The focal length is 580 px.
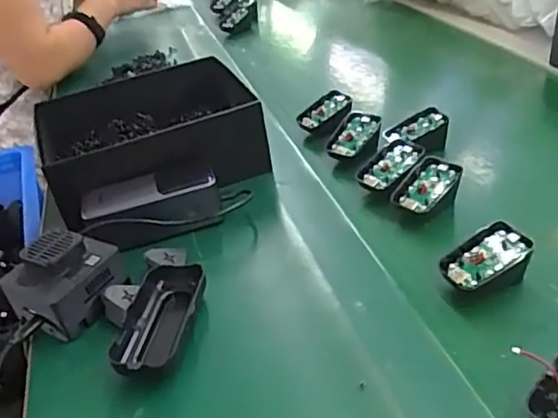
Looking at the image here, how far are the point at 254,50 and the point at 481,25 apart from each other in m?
0.421

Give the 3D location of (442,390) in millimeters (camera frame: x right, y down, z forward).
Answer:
(110, 122, 390)

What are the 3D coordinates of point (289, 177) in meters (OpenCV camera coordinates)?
(0.012, -0.035, 0.641)

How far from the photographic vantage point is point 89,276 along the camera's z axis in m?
0.485

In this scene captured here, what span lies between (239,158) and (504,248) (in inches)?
11.37

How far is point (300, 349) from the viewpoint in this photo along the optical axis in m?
0.445

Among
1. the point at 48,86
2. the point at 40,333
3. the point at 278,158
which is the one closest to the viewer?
the point at 40,333

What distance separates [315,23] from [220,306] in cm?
116.4

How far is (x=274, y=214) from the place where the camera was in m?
0.582

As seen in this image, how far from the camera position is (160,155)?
0.597 meters

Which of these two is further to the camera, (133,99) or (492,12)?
(492,12)

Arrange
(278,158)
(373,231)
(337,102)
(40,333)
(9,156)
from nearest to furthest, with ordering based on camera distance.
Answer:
(40,333), (373,231), (278,158), (337,102), (9,156)

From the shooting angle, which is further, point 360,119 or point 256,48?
point 256,48

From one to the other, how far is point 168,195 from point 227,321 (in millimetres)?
147

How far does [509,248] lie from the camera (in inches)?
18.34

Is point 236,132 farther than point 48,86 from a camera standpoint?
No

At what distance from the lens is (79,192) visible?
0.552 meters

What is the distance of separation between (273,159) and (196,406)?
1.058 ft

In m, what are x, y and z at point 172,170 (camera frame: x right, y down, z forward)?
(-0.108, -0.039, 0.593)

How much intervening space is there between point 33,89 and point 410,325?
83.0cm

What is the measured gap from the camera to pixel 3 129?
104.6 cm

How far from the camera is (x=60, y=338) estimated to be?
1.554 feet

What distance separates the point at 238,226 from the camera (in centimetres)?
58.1
